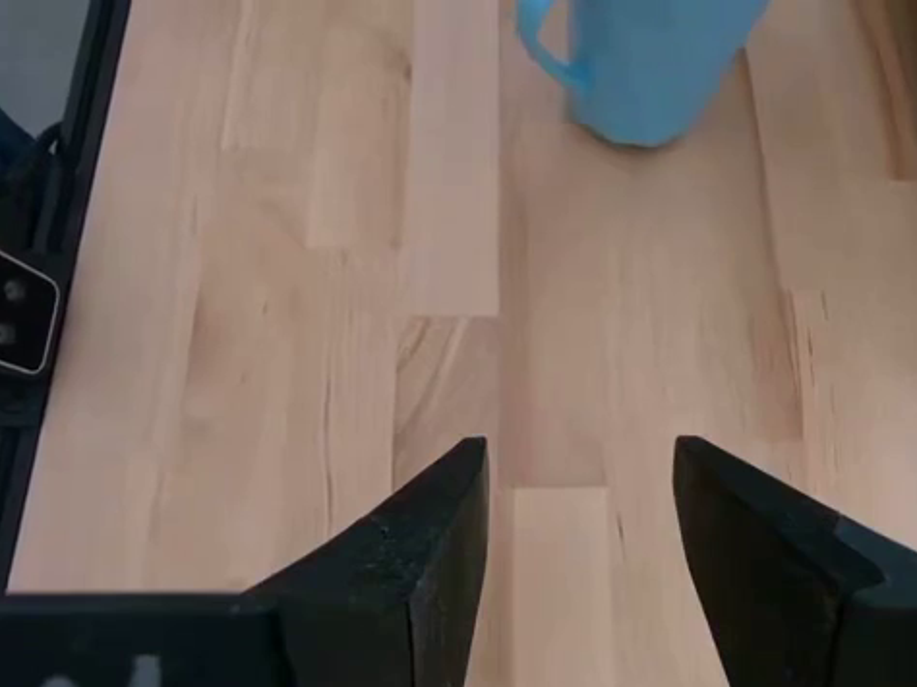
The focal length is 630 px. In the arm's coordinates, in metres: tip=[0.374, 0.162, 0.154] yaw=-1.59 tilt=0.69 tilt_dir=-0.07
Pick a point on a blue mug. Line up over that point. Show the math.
Blue mug: pixel (650, 68)
Where the gripper would land: (538, 523)
Error right in the image ≈ 0.044 m
Error up in the image ≈ 0.180 m
Image right, in the arm's axes = (cos(yaw), sin(yaw)) = (cos(-1.59), sin(-1.59)) = (-0.019, -1.000)
Image up, in the arm's axes = (-sin(yaw), cos(yaw)) = (1.000, -0.019)
Move = error right · image right + error up · image up = 0.044 · (-0.019, -1.000) + 0.180 · (1.000, -0.019) = (0.179, -0.047) m
Goal = tip + move = (0.374, 0.162) + (0.179, -0.047) = (0.553, 0.115) m
Length of the move = √(0.179² + (-0.047)²) = 0.185 m
Lined up to begin with (within 0.02 m)? 0.185 ≥ 0.02, so no
